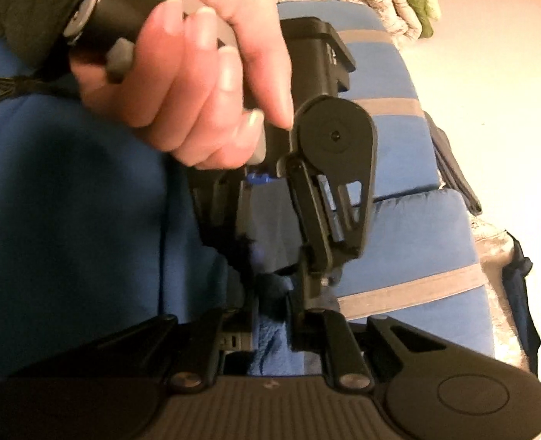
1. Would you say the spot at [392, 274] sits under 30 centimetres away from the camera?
No
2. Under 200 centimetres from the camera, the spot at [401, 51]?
Yes
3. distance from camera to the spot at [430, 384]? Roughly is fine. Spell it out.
Five centimetres
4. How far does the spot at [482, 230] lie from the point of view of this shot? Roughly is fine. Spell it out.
Fifty-three centimetres
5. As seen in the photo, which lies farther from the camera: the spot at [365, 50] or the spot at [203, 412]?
The spot at [365, 50]
